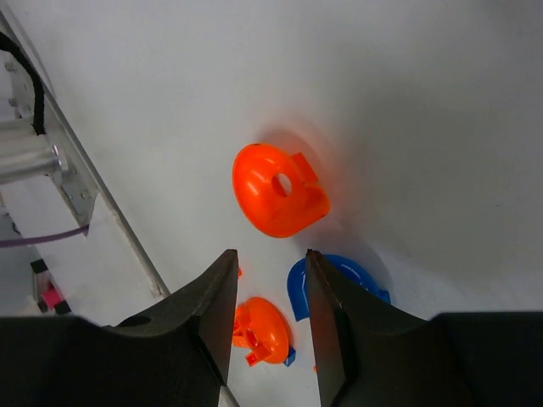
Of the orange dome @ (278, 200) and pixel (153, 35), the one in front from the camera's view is the orange dome @ (278, 200).
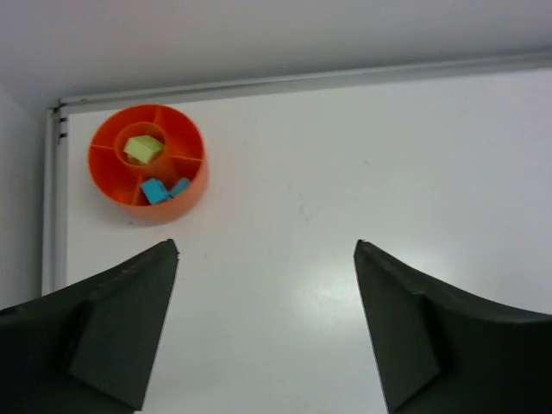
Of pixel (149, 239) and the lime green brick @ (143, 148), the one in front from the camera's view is the lime green brick @ (143, 148).
